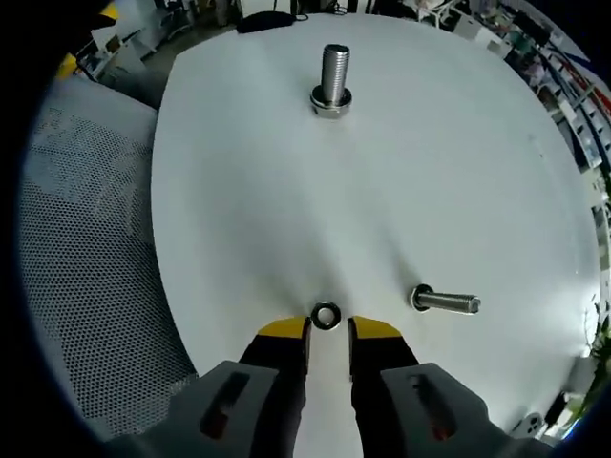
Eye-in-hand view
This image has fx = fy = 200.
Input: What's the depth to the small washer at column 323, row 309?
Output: 12.5 cm
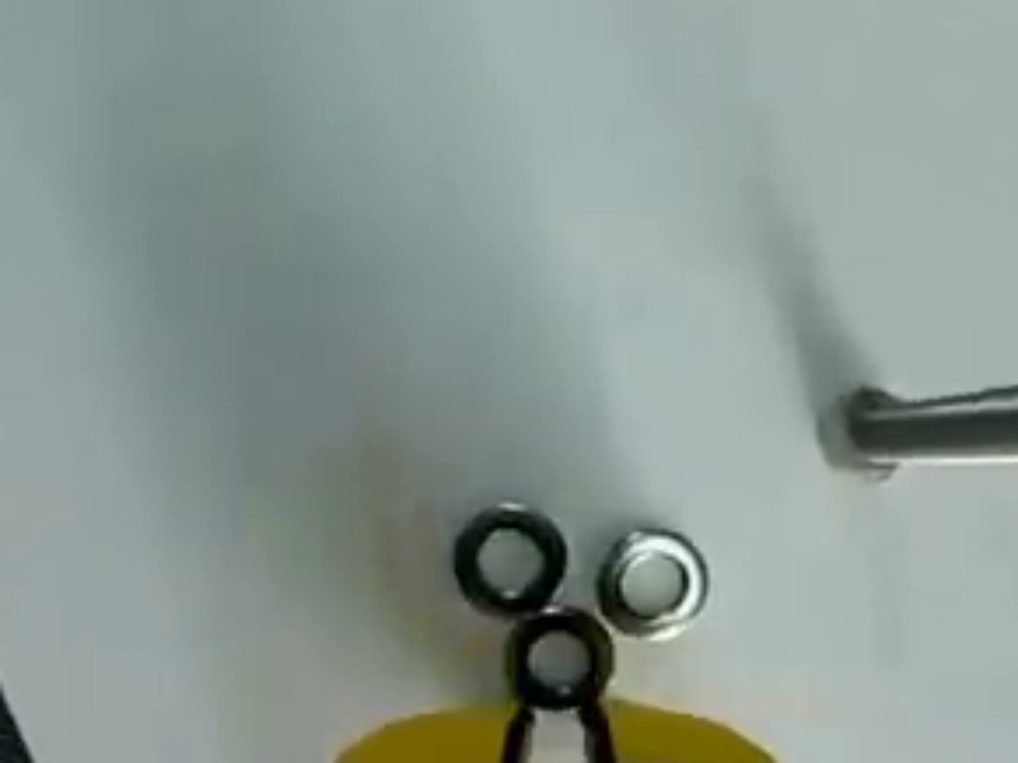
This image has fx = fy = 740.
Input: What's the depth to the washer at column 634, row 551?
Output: 12.1 cm
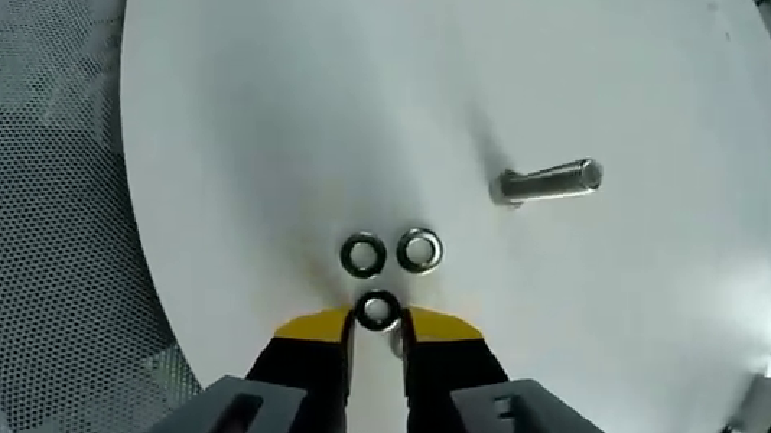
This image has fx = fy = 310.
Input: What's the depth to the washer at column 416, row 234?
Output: 12.3 cm
